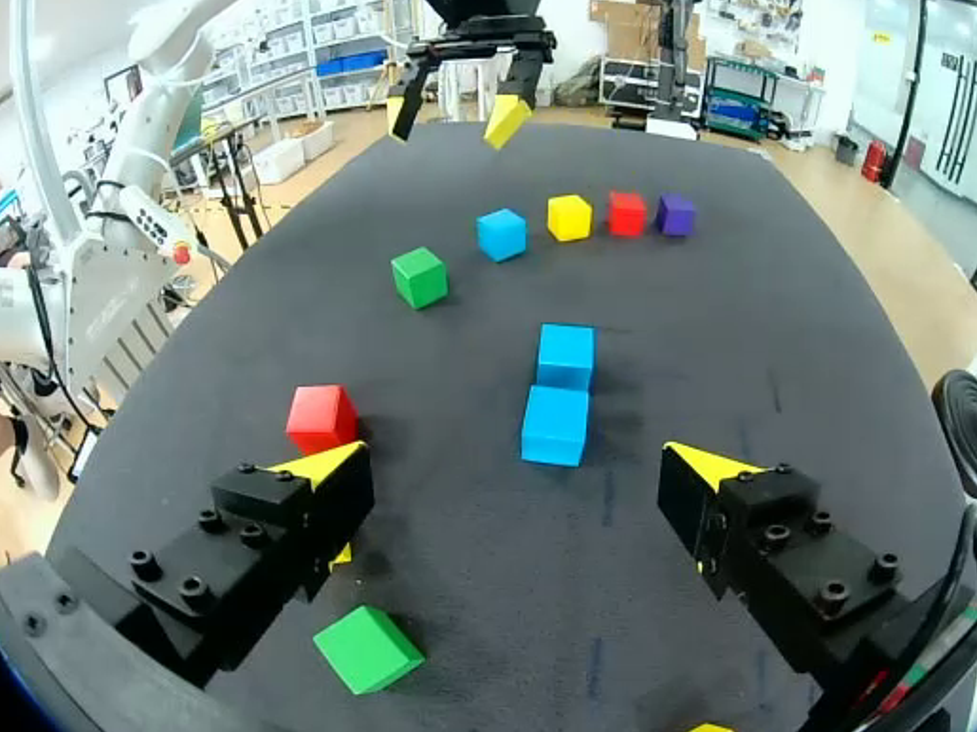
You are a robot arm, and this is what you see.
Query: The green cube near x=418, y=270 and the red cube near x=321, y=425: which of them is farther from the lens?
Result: The green cube
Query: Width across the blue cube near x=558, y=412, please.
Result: 3.0 centimetres
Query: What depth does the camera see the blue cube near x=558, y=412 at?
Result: 19.1 centimetres
